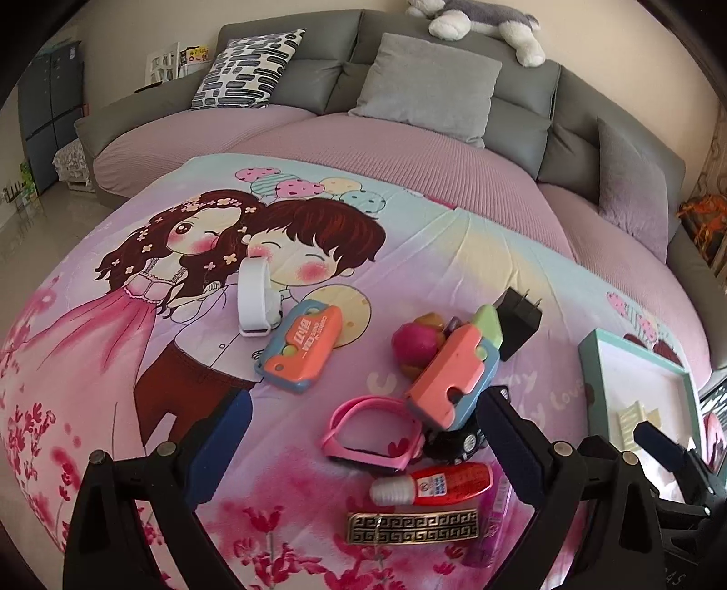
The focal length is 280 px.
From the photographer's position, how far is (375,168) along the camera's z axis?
0.433 meters

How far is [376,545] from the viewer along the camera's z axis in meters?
0.121

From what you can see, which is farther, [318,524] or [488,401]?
[318,524]

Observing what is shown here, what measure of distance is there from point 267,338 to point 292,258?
8.6cm

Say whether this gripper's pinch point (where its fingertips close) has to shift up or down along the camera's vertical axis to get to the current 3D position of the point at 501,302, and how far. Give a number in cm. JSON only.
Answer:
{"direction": "up", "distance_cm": 4.2}

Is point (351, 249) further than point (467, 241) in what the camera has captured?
No

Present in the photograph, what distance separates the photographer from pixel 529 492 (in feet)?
0.198

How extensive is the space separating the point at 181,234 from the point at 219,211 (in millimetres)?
53

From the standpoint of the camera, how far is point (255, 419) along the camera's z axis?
0.161 m

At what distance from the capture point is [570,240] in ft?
1.569

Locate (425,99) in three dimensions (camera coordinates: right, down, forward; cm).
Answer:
(17.7, -60.1, 60.4)

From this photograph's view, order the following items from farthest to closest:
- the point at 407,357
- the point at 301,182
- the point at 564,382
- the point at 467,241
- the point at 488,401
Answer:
the point at 301,182
the point at 467,241
the point at 564,382
the point at 407,357
the point at 488,401

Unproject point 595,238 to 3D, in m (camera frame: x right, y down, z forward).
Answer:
(0.535, -0.169, 0.458)

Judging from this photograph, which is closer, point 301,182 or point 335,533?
point 335,533

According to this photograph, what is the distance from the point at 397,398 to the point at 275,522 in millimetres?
117

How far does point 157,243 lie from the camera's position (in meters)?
0.237

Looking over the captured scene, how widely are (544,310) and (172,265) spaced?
39.3cm

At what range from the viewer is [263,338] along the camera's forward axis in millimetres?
202

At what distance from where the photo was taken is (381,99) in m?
0.622

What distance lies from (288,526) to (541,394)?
220mm

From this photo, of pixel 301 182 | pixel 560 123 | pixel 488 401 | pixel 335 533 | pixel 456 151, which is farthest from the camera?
pixel 560 123

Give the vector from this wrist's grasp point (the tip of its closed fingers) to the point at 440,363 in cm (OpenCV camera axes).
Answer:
(4.8, -0.4, 3.3)

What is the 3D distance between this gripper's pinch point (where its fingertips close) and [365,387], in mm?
62

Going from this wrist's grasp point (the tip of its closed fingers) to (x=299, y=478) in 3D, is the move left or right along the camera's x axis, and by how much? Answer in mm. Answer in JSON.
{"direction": "left", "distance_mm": 37}

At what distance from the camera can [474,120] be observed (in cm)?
61.6

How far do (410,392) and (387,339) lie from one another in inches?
2.61

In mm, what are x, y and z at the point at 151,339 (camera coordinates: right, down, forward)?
(-168, 22, 177)
